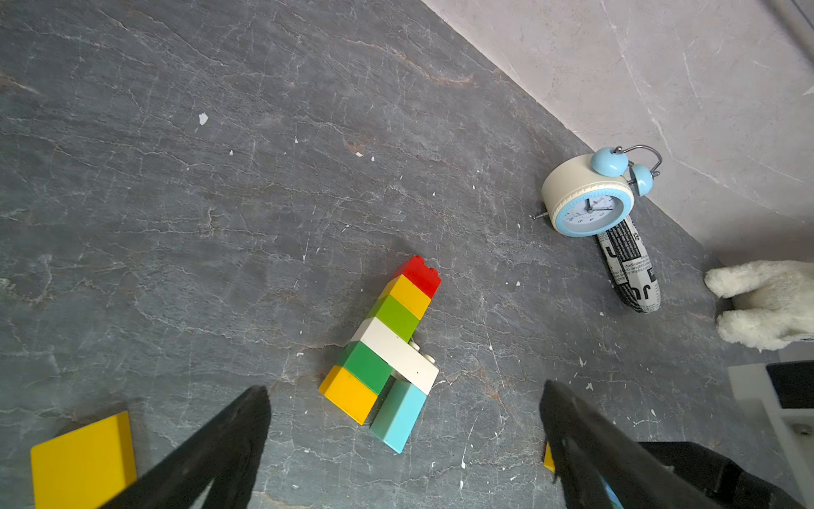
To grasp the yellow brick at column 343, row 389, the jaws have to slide left.
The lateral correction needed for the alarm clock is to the right.
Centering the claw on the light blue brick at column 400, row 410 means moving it 0.4 cm left and 9.8 cm down.
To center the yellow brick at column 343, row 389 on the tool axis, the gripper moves 4.1 cm left and 7.7 cm down.
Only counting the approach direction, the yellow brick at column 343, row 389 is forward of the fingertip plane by 6.4 cm.
